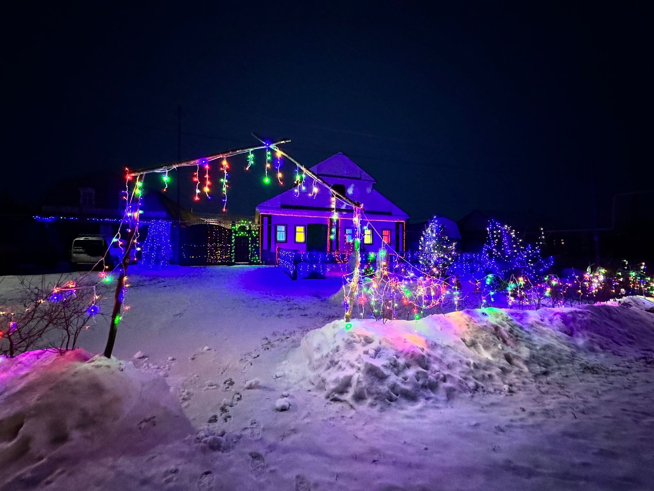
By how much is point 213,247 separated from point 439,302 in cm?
1468

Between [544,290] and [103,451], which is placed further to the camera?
[544,290]

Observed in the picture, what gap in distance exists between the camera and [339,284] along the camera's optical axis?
12641 mm

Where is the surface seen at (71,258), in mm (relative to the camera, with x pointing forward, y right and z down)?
(14719, -12320, 620)

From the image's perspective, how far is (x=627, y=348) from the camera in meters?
6.20

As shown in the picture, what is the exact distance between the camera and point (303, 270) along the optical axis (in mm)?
14016

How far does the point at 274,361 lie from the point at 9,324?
3.64 meters

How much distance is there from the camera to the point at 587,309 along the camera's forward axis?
7.24m

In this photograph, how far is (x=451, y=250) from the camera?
19.6 metres

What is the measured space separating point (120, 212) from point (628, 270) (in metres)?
27.9

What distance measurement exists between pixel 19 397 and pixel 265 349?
332cm

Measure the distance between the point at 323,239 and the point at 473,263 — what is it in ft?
32.9

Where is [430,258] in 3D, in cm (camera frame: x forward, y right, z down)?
(1752, 594, 74)

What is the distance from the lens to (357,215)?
6.54 metres

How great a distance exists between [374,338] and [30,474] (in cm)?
391

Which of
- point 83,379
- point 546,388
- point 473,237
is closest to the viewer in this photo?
point 83,379

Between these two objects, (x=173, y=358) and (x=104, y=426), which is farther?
(x=173, y=358)

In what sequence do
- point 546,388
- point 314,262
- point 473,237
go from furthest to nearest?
point 473,237 > point 314,262 > point 546,388

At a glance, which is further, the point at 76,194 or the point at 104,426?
the point at 76,194

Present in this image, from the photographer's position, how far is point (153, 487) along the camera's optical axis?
7.93ft

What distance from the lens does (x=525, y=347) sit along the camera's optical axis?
5.49 metres

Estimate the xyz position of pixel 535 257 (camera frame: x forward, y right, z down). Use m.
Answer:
(17.25, 11.76, 0.66)

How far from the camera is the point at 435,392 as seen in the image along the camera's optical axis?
4.14 metres
